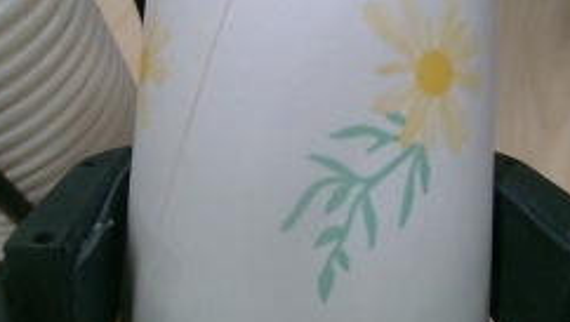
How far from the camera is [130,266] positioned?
0.07 m

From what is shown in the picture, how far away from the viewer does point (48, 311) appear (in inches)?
2.42

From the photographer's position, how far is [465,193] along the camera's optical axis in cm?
6.6

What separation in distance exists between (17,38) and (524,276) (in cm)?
10.5

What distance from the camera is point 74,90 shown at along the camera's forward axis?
12.5cm

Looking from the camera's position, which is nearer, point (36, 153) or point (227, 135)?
point (227, 135)

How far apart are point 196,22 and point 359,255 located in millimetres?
34

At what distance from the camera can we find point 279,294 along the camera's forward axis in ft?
0.20

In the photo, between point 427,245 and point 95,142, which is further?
point 95,142

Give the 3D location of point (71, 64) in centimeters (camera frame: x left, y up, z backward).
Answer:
(5.3, 2.4, -12.2)

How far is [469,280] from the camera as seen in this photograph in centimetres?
6.8

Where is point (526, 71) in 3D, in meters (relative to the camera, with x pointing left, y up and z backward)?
(-0.105, 0.040, -0.231)

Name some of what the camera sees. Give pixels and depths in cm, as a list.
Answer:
- cup (312, 161): 5.9 cm

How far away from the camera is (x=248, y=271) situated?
0.06 metres

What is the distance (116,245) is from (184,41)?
3.2 cm

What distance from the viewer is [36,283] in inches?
2.37

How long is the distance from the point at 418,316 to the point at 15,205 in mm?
94

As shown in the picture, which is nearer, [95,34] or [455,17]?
[455,17]
